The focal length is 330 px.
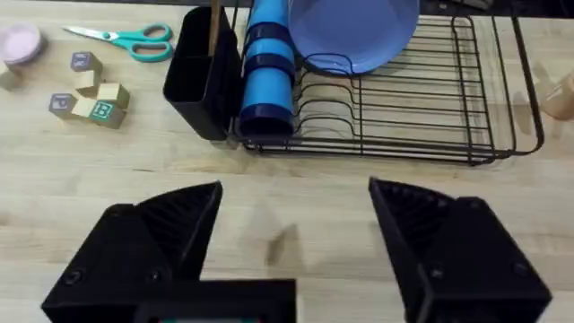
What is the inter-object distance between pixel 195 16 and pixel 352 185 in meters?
0.316

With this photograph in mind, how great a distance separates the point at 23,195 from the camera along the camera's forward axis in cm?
47.5

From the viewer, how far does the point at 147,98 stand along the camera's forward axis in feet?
1.743

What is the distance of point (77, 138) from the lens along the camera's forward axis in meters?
0.507

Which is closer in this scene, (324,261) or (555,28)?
(324,261)

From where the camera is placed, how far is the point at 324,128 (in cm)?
50.9

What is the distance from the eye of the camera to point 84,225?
18.05 inches

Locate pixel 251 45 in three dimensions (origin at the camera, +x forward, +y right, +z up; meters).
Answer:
(0.460, -0.055, 0.157)

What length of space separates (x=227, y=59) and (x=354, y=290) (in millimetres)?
346

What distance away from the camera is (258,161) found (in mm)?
491

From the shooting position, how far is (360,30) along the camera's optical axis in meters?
0.481

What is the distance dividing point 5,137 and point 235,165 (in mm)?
363

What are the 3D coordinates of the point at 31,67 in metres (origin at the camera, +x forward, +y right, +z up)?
(0.555, -0.439, 0.151)

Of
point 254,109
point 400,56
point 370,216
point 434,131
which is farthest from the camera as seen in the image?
point 400,56

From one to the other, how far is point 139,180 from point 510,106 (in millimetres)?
581

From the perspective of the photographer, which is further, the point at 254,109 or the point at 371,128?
the point at 371,128

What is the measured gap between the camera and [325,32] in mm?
485

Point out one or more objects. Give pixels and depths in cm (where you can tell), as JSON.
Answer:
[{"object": "lilac plate", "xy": [359, 31], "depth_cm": 48.4}, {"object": "black wire dish rack", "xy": [421, 117]}, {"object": "black utensil caddy", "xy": [202, 75]}]
